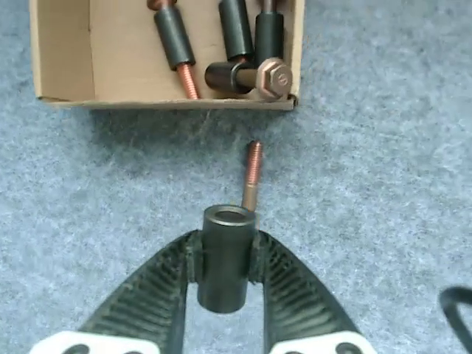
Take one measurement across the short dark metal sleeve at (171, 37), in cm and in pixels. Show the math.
Physical size ~ 1.6 cm
Endpoints: (162, 41), (185, 33)
Apparent size = sqrt((185 - 162)**2 + (41 - 33)**2) = 24 px
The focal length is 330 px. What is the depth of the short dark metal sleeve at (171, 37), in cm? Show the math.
Distance = focal length * physical size / apparent size = 330 * 1.6 / 24 = 22.0 cm
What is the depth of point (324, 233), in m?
0.23
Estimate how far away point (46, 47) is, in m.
0.20
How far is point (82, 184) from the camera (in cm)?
25.1
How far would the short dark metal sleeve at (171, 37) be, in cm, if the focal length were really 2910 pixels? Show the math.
Distance = focal length * physical size / apparent size = 2910 * 1.6 / 24 = 194.0 cm
